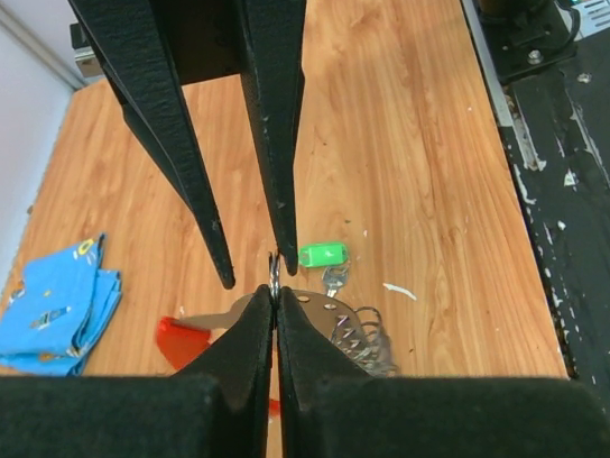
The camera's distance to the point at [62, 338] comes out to fifty-five centimetres.
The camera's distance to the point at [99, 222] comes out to sixty-eight centimetres.
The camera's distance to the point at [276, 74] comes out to twelve centimetres.
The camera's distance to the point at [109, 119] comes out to eighty-two centimetres.
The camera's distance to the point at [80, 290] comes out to sixty centimetres.
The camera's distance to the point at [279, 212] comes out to thirteen centimetres.
